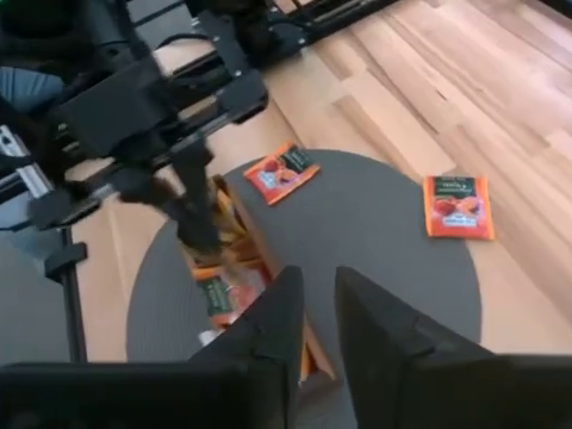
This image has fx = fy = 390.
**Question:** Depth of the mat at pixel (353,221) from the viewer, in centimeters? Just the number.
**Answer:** 43.0

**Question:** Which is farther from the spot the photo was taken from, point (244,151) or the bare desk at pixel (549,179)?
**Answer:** point (244,151)

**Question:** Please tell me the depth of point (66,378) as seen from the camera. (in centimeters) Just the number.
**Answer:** 3.4

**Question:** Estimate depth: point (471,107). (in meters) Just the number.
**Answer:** 0.471

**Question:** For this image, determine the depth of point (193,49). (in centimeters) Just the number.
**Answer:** 66.7

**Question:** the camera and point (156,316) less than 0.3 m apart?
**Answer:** no

